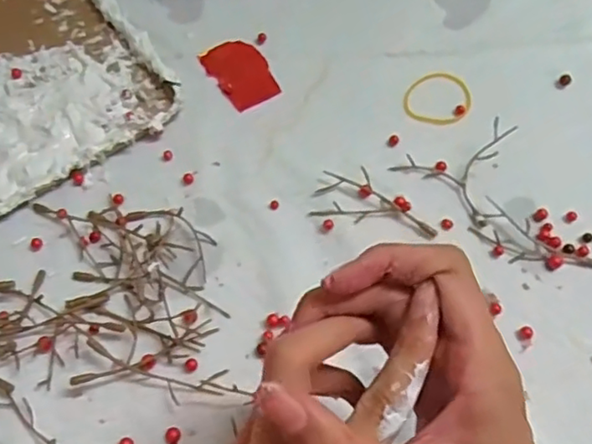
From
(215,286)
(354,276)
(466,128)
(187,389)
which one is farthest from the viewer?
(466,128)

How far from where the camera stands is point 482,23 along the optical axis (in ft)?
1.621

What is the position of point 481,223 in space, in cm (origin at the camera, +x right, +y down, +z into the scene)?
(12.1, 0.1, 41.1)

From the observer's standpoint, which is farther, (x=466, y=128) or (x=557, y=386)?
(x=466, y=128)

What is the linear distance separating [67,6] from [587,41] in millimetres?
406

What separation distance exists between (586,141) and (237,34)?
0.882ft

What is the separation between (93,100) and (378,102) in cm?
20.5

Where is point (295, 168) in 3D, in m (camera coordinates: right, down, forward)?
(-0.001, -0.037, 0.424)

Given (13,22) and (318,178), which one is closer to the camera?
(318,178)

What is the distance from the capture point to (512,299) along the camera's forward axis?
15.40 inches

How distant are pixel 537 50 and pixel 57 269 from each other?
15.27 inches

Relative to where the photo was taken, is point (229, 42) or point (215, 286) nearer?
point (215, 286)

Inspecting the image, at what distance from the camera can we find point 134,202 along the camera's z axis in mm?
403

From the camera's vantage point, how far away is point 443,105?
458 mm

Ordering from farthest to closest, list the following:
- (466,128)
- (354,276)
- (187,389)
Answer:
(466,128), (187,389), (354,276)

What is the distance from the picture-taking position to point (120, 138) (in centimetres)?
41.3

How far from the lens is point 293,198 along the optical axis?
1.352 feet

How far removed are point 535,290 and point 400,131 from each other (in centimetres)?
14.0

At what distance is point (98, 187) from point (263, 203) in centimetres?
11.2

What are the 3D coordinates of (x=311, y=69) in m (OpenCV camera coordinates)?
(0.012, -0.115, 0.466)

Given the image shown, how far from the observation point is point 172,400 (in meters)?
0.344

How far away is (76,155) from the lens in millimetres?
411

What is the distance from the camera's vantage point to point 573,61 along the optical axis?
1.578 ft
